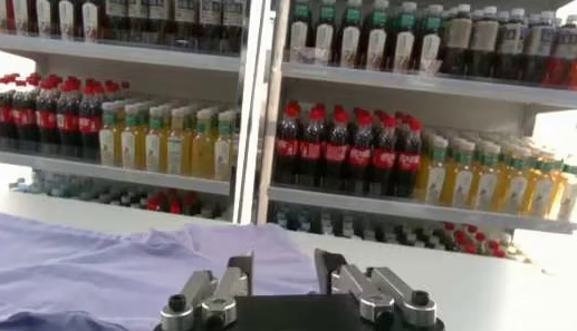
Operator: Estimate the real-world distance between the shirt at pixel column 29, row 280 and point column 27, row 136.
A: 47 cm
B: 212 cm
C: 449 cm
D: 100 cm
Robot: D
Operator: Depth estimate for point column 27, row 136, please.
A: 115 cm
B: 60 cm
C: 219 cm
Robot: A
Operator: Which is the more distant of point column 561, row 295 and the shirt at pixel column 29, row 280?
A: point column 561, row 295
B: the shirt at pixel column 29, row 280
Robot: A
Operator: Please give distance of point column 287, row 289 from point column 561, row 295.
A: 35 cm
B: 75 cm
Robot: A
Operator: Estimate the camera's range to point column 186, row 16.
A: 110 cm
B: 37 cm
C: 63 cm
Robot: A
